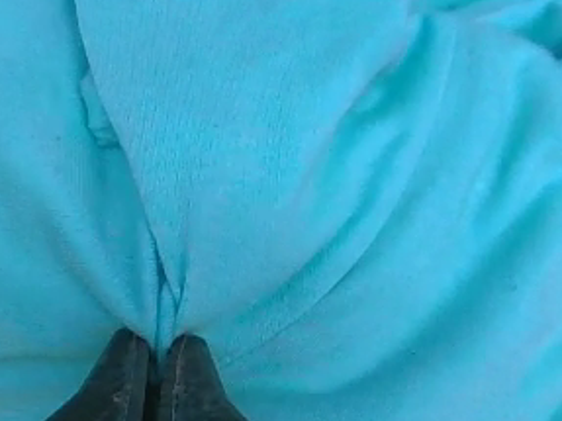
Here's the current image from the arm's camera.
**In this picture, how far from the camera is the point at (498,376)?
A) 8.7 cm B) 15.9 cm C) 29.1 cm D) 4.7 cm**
B

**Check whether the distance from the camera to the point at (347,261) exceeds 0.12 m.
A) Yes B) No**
A

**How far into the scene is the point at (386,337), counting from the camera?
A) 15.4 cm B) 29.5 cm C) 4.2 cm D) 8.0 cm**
A

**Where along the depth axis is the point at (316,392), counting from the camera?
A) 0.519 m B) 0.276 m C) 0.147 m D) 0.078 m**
C

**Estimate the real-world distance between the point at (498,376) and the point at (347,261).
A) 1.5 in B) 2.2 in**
A

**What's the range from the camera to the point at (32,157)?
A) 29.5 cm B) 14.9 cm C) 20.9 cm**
B

